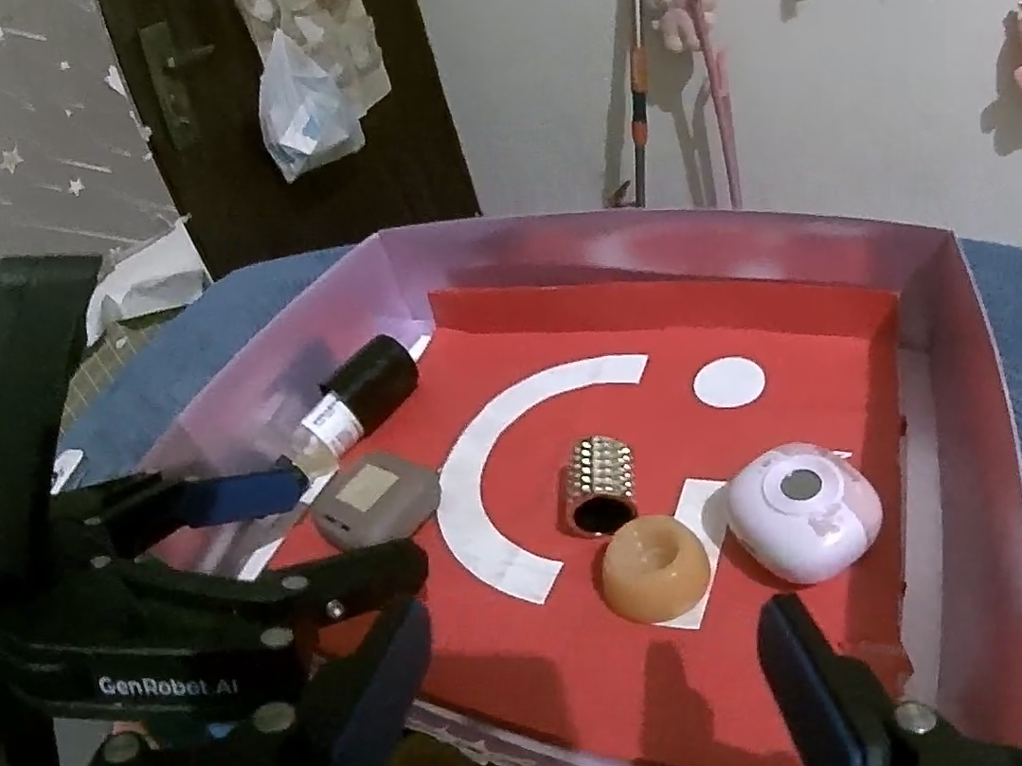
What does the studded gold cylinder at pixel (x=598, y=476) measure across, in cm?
A grasp on the studded gold cylinder at pixel (x=598, y=476) requires a jaw opening of about 2.5 cm.

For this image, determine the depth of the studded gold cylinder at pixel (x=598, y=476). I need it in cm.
From where the picture was taken, the studded gold cylinder at pixel (x=598, y=476) is about 20.7 cm away.

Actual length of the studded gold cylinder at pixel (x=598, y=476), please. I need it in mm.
From one end to the other, the studded gold cylinder at pixel (x=598, y=476) is roughly 37 mm.

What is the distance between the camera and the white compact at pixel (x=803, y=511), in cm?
The white compact at pixel (x=803, y=511) is at a depth of 17.1 cm.

